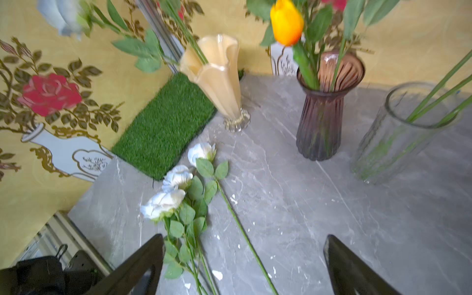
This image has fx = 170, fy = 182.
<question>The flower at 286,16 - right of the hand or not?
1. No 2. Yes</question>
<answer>2</answer>
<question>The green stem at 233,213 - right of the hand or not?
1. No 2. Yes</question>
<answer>1</answer>
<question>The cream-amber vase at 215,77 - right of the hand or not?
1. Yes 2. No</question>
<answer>2</answer>
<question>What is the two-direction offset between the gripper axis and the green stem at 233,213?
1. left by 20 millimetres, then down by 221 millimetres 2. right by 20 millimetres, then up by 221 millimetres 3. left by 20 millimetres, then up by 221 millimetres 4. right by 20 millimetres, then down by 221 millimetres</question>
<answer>1</answer>
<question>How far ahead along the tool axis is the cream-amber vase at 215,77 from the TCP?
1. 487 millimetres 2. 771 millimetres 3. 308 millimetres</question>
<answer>3</answer>
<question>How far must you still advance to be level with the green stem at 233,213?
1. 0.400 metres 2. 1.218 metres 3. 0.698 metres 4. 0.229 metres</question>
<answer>4</answer>
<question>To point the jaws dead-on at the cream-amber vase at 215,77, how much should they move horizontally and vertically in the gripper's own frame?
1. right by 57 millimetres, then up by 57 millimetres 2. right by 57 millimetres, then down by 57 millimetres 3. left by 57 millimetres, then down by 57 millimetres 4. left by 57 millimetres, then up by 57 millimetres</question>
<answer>4</answer>
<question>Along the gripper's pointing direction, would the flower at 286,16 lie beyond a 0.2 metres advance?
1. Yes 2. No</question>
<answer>2</answer>
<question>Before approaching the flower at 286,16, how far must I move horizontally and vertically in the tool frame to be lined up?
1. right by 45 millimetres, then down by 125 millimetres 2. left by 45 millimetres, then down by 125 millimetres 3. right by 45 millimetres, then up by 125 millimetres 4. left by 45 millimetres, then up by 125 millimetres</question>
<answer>3</answer>
